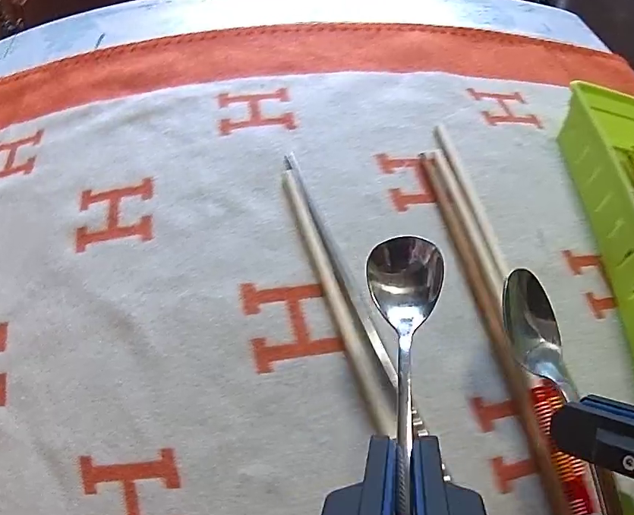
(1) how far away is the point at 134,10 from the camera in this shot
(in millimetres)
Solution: 385
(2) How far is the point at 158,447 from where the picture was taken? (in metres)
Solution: 0.175
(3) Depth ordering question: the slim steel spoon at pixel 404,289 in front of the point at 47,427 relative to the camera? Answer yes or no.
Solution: Yes
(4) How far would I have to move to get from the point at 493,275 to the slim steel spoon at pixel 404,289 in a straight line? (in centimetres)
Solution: 9.1
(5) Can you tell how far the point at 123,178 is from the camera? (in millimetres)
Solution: 255
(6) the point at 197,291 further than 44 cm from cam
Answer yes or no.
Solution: No
